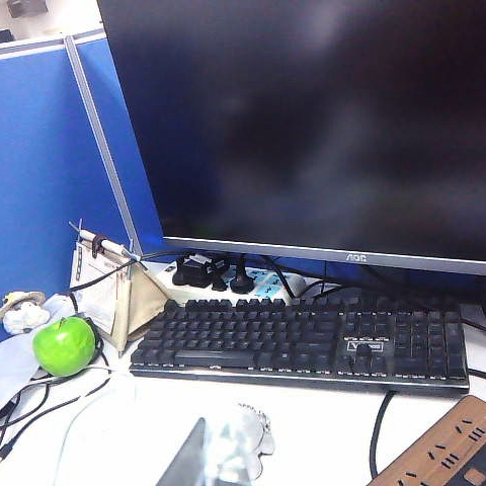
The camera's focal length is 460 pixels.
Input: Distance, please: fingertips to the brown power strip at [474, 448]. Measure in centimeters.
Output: 40.8 cm.
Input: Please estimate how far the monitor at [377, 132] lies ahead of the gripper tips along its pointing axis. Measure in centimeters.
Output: 39.5 cm.
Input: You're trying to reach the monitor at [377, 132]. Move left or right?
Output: Right.
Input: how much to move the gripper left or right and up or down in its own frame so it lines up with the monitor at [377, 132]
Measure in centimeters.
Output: Right 12.5 cm, down 6.8 cm.
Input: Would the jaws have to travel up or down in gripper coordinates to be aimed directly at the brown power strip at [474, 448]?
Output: Down.
